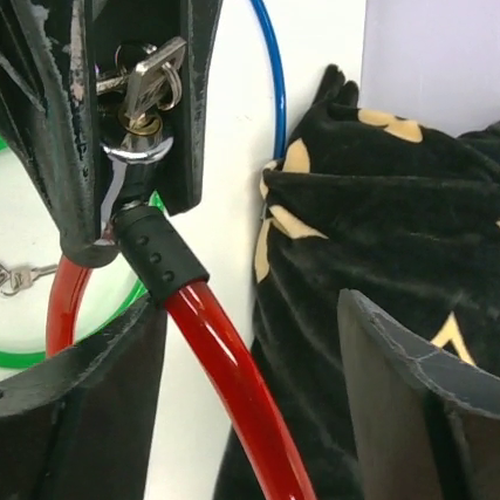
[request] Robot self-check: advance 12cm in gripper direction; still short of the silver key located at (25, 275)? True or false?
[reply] true
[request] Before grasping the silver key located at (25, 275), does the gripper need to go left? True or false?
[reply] true
